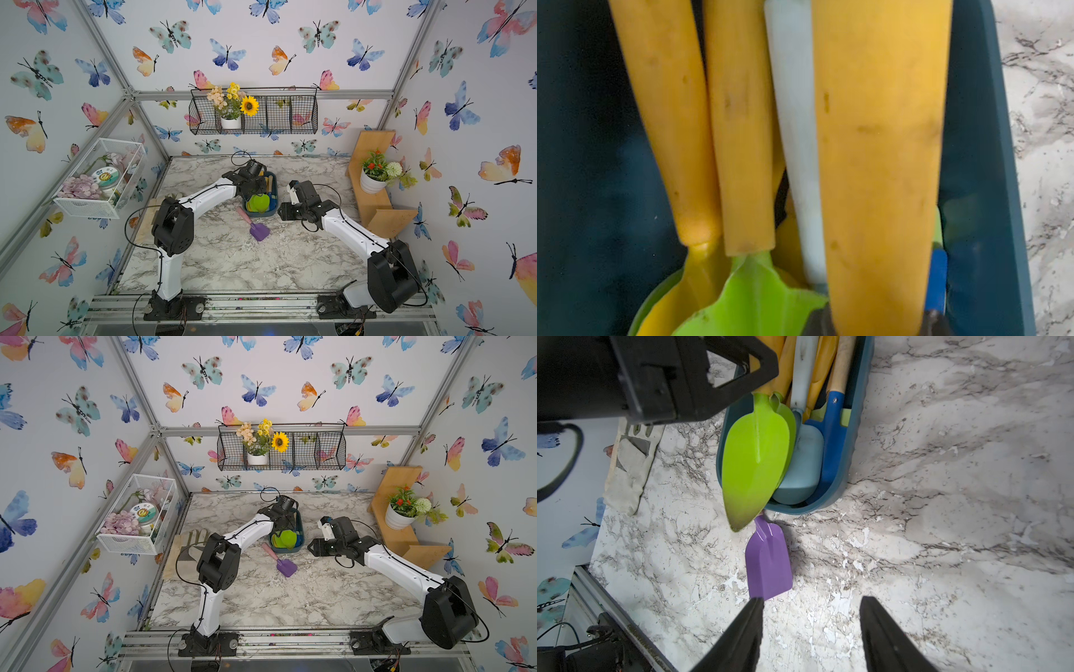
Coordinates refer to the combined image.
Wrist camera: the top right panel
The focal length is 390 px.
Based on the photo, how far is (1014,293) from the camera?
151 mm

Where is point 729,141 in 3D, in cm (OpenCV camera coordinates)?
(-2.6, -1.0, 14.6)

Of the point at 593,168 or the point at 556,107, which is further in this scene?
the point at 593,168

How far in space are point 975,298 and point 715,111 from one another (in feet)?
0.447

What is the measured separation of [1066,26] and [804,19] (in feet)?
0.620

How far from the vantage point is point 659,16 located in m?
0.133

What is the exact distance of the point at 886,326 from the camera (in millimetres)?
72

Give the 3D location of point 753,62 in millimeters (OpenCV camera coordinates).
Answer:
(-18, -36, 145)

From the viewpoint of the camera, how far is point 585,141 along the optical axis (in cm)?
15.3

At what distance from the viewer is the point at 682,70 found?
5.47 inches

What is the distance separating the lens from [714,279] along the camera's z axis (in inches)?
6.32

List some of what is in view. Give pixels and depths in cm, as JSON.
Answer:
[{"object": "storage box", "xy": [550, 126], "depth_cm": 13.4}]

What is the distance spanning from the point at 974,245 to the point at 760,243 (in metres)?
0.096

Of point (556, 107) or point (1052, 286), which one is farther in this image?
point (1052, 286)

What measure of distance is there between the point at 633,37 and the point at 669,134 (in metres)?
0.032

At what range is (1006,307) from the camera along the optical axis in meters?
0.157

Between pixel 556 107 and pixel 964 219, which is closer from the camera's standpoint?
pixel 556 107

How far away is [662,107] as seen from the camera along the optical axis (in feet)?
0.466
